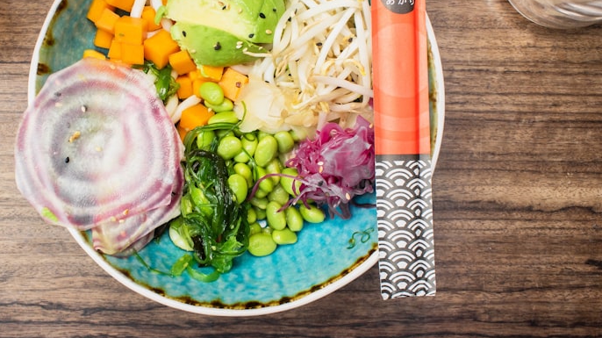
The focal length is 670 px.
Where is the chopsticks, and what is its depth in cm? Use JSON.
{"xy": [400, 82], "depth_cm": 32.0}
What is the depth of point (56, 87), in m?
0.35
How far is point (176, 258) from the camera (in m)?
0.38
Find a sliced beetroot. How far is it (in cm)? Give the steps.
Pixel: (101, 154)
Edge pixels: (66, 68), (136, 243)
Span in the image = sqrt((136 - 66)**2 + (243 - 68)**2) = 188 px
Real span ~ 10.3 cm
Depth = focal length * real span / span in the image = 670 * 10.3 / 188 = 36.7 cm
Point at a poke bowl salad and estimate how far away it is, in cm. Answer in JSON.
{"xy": [215, 104], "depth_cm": 37.1}
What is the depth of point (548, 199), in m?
0.40
